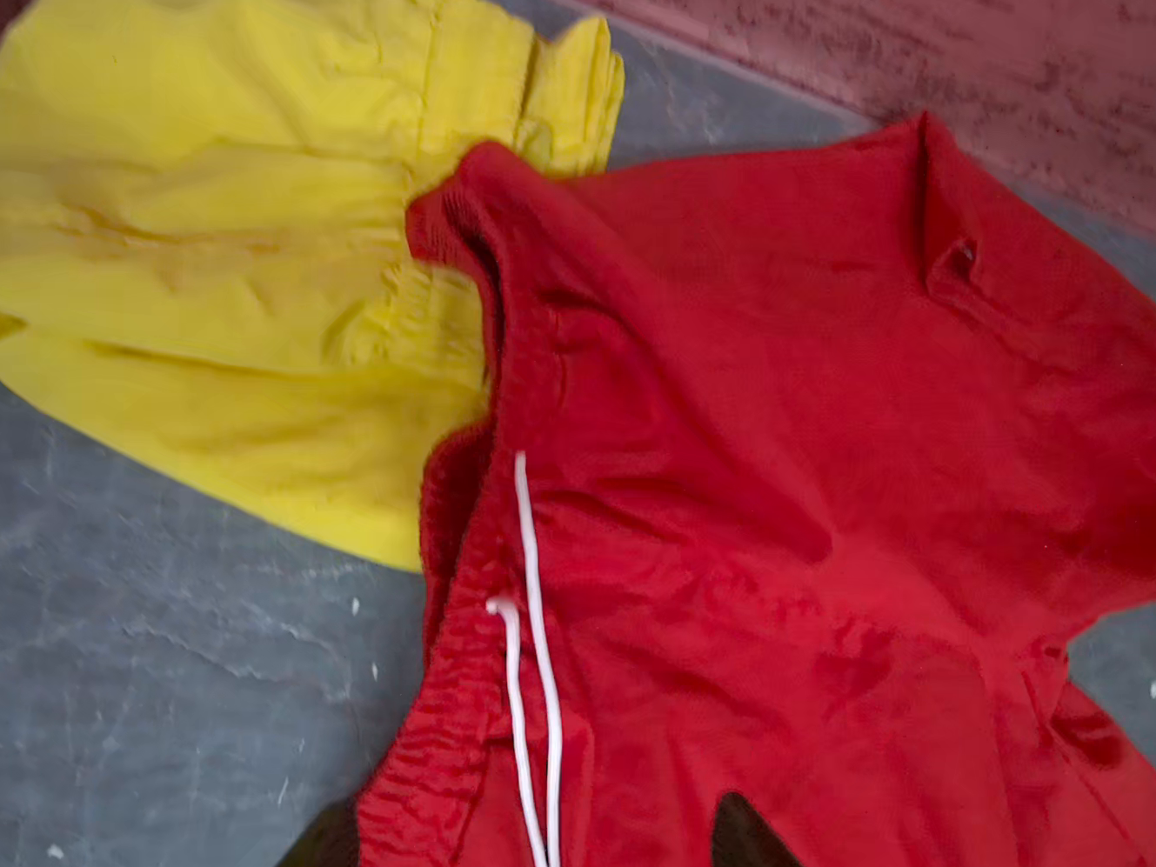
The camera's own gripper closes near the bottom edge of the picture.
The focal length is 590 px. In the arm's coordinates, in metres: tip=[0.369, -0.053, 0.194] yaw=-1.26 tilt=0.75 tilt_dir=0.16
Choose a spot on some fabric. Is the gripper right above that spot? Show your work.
Fabric: pixel (196, 143)
Where the gripper would land: (478, 732)
Offset right in the image ≈ -0.139 m
Offset up in the image ≈ 0.250 m
Image right, in the arm's axes = (cos(yaw), sin(yaw)) = (cos(-1.26), sin(-1.26)) = (0.306, -0.952)
Image up, in the arm's axes = (-sin(yaw), cos(yaw)) = (0.952, 0.306)
Move = offset right · image right + offset up · image up = -0.139 · (0.306, -0.952) + 0.250 · (0.952, 0.306) = (0.195, 0.209) m
Goal = tip + move = (0.369, -0.053) + (0.195, 0.209) = (0.564, 0.156) m
Length of the move = √(0.195² + 0.209²) = 0.286 m
Lined up (within 0.02 m)? 0.286 ≥ 0.02, so no
